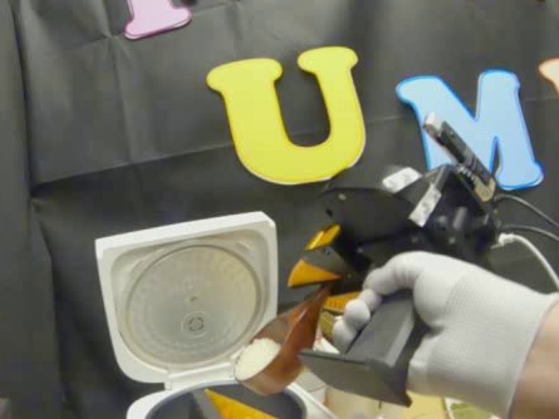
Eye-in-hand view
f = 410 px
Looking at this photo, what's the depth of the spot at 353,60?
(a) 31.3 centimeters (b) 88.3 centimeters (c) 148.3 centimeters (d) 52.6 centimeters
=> b
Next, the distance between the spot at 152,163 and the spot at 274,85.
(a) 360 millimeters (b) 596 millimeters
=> a
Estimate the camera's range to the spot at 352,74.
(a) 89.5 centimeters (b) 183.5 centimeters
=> a
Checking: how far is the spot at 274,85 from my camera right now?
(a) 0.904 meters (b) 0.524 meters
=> a
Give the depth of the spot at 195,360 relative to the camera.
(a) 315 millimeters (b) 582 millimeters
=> b
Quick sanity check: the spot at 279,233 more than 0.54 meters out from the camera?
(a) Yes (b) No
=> a
